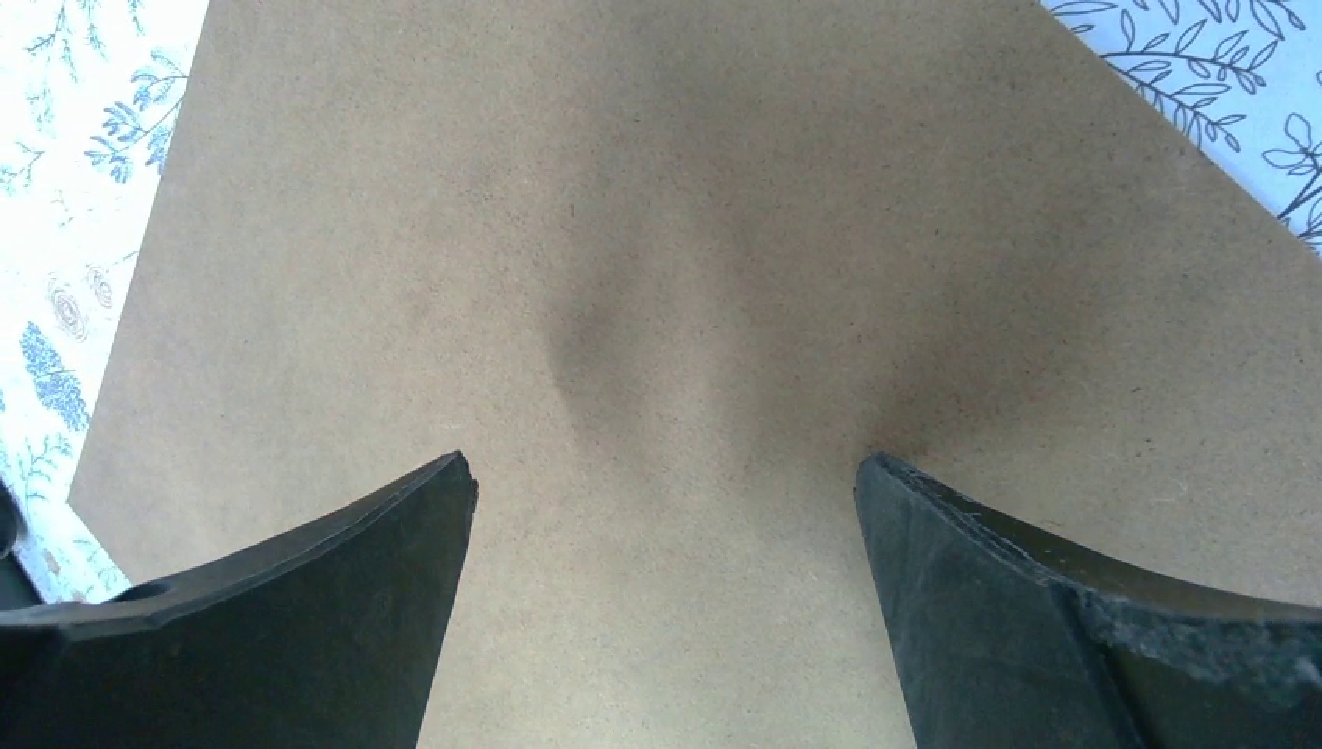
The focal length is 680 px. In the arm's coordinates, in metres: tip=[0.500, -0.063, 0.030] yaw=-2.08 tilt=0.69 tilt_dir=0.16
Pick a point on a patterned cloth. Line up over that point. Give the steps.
Patterned cloth: at (94, 55)
Spot straight below the gripper: (714, 420)
Gap right in the image ≈ -0.245 m
Gap up in the image ≈ 0.098 m
Image right, in the arm's axes = (cos(yaw), sin(yaw)) = (cos(-2.08), sin(-2.08)) = (-0.487, -0.873)
Image up, in the arm's axes = (-sin(yaw), cos(yaw)) = (0.873, -0.487)
Move = gap right * image right + gap up * image up = -0.245 * (-0.487, -0.873) + 0.098 * (0.873, -0.487) = (0.205, 0.166) m
Goal = tip + move = (0.500, -0.063) + (0.205, 0.166) = (0.705, 0.103) m
Length of the move = sqrt(0.205^2 + 0.166^2) = 0.264 m
Already lined up (within 0.02 m)? 0.264 >= 0.02, so no
